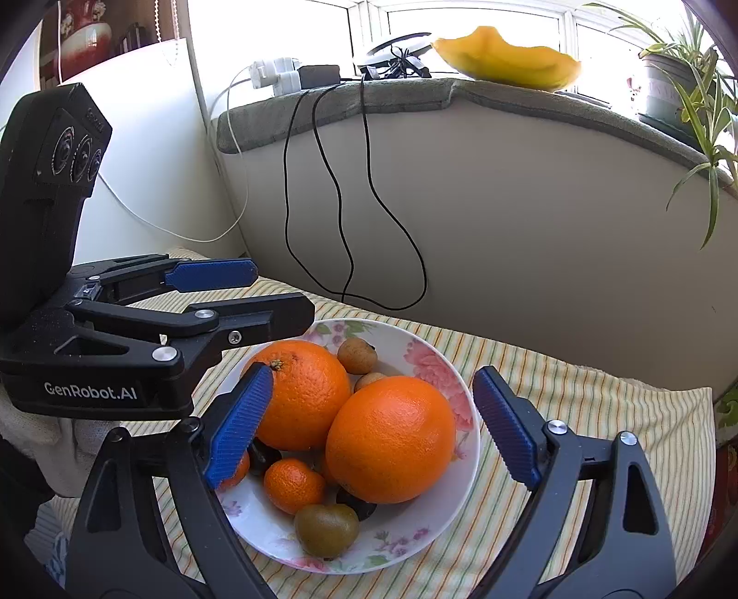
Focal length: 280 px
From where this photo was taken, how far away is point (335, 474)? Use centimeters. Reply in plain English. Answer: It's about 11.7cm away.
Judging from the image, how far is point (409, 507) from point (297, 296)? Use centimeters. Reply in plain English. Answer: I get 13.0cm.
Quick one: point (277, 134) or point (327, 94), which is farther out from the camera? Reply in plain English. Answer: Point (277, 134) is the more distant one.
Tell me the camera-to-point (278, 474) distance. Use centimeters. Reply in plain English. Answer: Its depth is about 12.7cm.
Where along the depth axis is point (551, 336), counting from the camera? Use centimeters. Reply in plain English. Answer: Looks like 37.0cm.
